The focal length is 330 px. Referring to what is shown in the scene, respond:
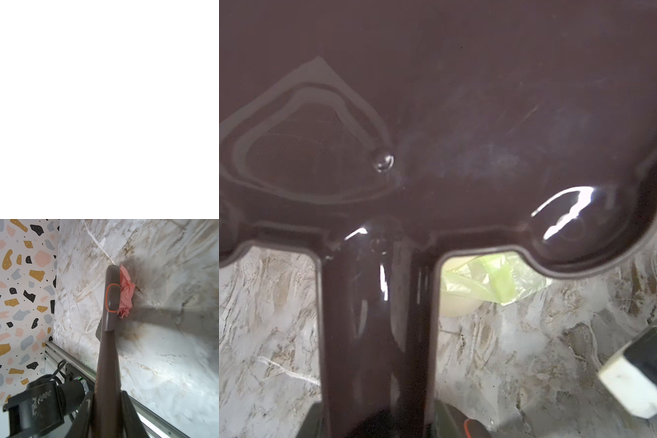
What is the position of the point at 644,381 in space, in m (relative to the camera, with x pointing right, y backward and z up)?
(0.109, -0.203, -0.084)

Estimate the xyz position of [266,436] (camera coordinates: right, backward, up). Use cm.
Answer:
(-22.3, -38.4, -26.6)

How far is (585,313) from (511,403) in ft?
0.427

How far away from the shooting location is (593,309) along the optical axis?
0.422m

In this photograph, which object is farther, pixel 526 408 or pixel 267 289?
pixel 267 289

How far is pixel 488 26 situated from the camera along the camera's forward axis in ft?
0.245

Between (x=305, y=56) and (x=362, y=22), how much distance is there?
1.4 centimetres

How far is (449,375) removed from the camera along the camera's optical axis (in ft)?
1.320

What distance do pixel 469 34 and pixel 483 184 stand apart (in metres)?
0.030

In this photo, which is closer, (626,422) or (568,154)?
(568,154)

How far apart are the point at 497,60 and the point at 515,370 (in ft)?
1.260

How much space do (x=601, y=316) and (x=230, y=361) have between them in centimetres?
49.8

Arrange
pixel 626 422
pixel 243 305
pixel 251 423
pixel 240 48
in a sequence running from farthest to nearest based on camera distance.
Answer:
pixel 243 305 → pixel 251 423 → pixel 626 422 → pixel 240 48

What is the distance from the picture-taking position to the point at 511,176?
8.1cm

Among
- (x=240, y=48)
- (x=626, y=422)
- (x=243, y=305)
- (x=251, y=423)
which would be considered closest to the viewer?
(x=240, y=48)

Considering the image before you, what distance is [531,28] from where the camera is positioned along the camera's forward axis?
76 millimetres

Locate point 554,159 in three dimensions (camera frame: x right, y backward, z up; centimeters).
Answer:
(2.5, -8.2, 1.2)

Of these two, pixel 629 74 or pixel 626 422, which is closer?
pixel 629 74

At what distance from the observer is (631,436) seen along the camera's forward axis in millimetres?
362

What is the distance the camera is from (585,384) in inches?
15.23

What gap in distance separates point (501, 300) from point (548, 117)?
196 millimetres

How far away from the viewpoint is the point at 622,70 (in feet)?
0.267

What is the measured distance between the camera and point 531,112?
0.262 ft
